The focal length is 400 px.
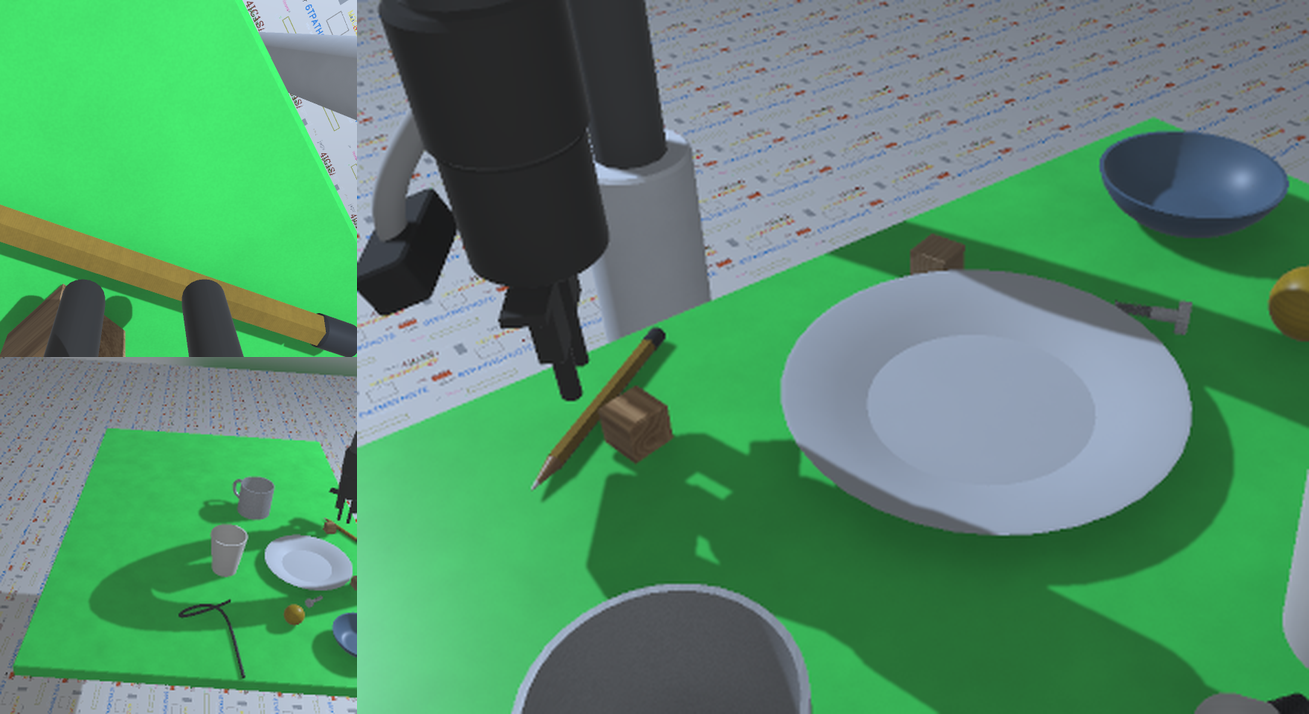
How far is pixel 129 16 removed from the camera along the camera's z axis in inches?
3.60

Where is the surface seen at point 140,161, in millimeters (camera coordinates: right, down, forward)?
(-10, -4, 104)

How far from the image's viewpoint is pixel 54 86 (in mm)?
94

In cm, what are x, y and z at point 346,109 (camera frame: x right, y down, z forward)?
(17.9, -7.4, 44.5)

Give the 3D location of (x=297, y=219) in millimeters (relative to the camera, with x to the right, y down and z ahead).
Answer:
(33, 11, 116)

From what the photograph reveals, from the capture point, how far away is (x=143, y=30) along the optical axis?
0.093 m

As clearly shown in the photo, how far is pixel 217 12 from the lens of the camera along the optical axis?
0.094 metres

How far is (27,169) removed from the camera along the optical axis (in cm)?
10.1

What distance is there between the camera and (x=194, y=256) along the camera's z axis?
11.7cm

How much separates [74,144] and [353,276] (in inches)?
3.60

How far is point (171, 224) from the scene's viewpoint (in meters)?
0.112

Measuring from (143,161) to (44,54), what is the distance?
0.036 meters

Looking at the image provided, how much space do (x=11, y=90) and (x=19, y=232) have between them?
1.37 inches

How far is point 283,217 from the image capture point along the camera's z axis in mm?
116

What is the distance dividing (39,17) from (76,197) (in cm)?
4.5

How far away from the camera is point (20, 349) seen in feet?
0.331
